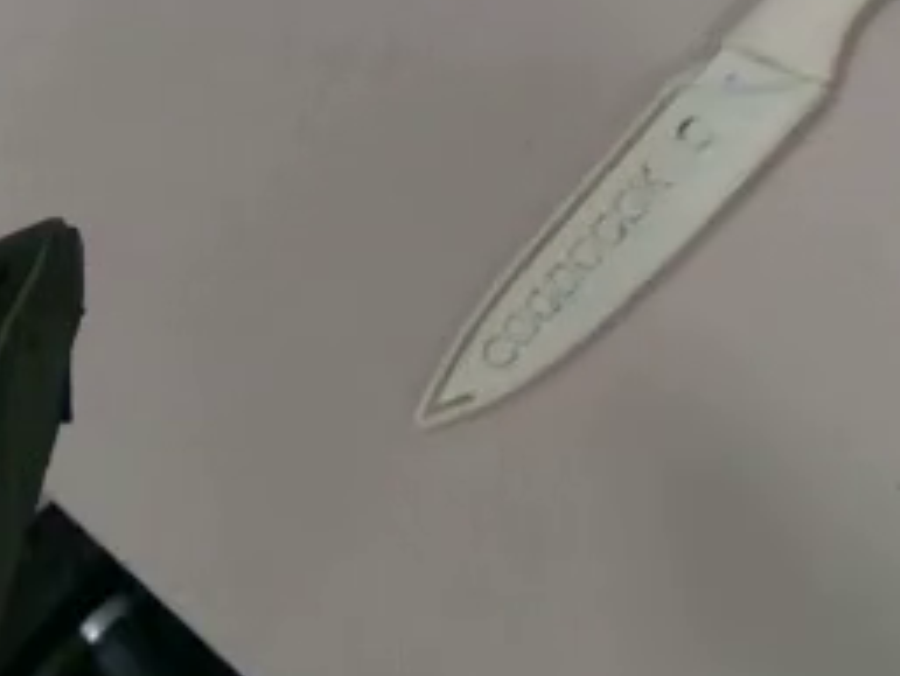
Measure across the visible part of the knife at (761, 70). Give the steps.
True size: about 2.4 cm
Edge pixels: (725, 38), (811, 115)
Apparent size = sqrt((811 - 725)^2 + (115 - 38)^2) = 115 px
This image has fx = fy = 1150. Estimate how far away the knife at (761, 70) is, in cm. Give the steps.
Distance = focal length * true size / apparent size = 1150 * 2.4 / 115 = 24.0 cm
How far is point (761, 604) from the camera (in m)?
0.23
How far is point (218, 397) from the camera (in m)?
0.26
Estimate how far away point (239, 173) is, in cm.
26.5
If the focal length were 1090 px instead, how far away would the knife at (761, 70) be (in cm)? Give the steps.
Distance = focal length * true size / apparent size = 1090 * 2.4 / 115 = 22.7 cm
